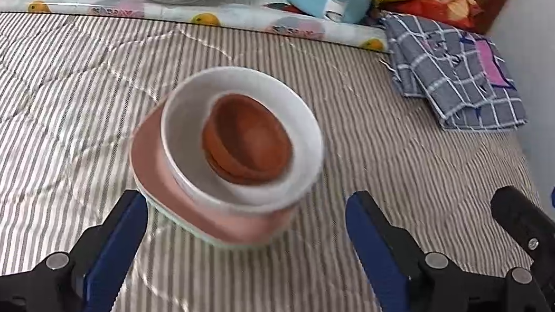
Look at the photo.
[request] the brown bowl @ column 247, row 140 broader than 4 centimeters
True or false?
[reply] True
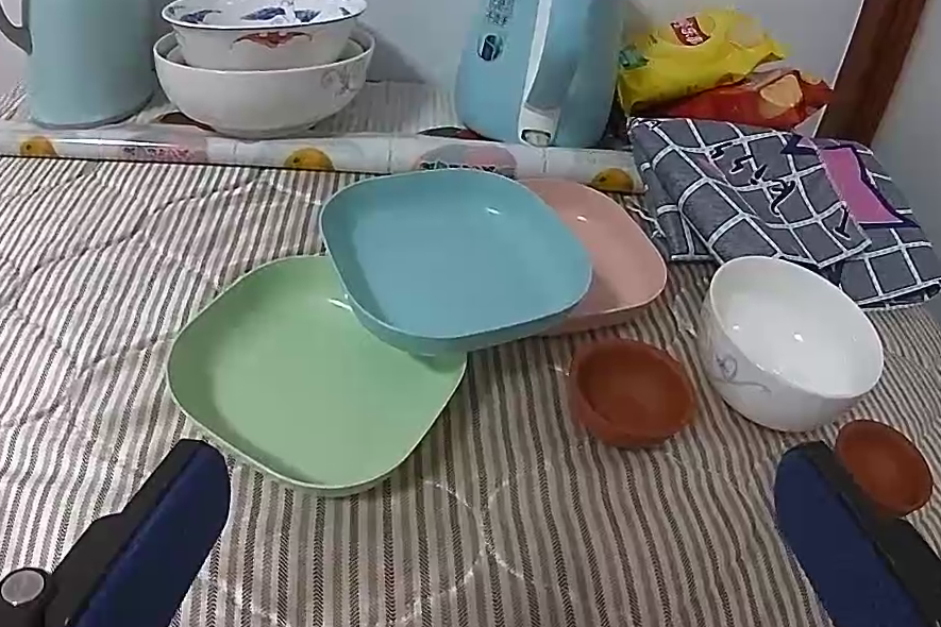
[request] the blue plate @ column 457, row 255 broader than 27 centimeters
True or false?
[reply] False
